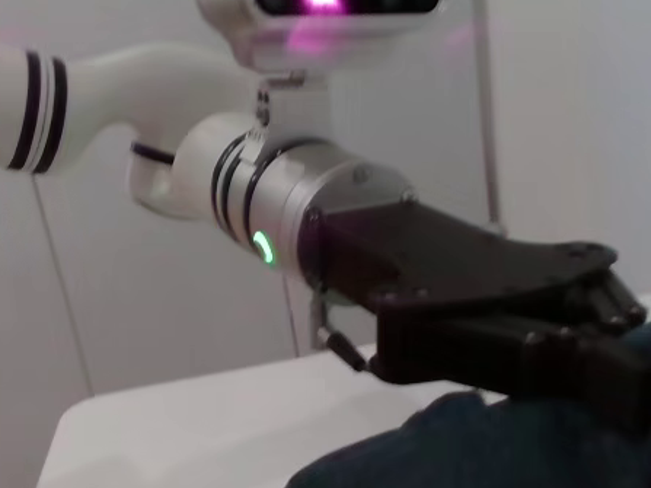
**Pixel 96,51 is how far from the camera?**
142.0 cm

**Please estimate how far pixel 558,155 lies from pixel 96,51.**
73.9 cm

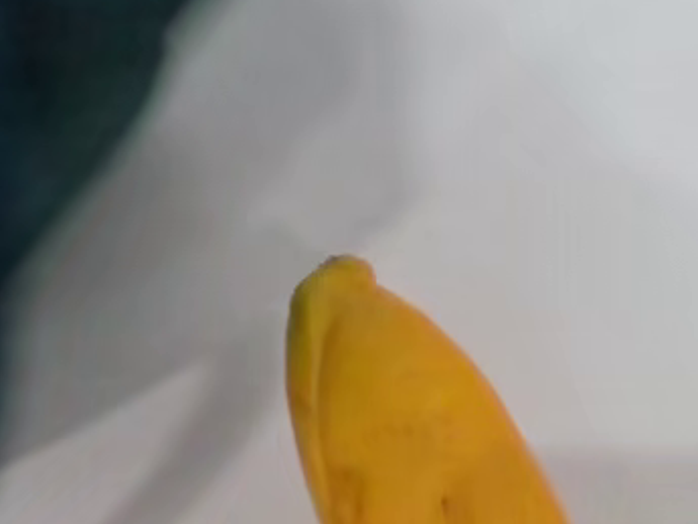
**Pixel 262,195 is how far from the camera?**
28.4 cm

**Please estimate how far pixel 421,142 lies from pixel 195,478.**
9.5 cm

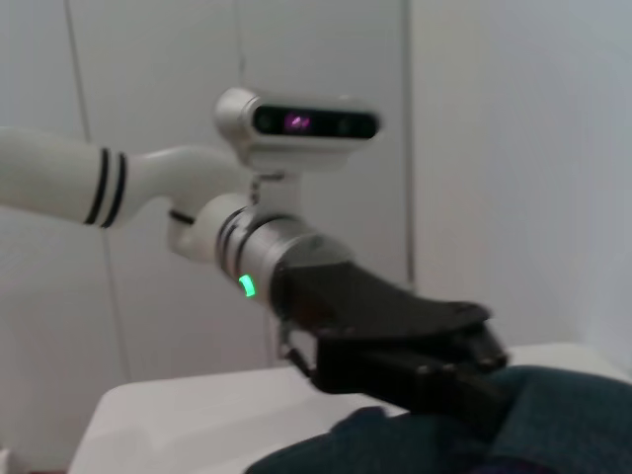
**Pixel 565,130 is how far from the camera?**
72.8 cm

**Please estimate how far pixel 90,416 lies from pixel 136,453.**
118.3 cm

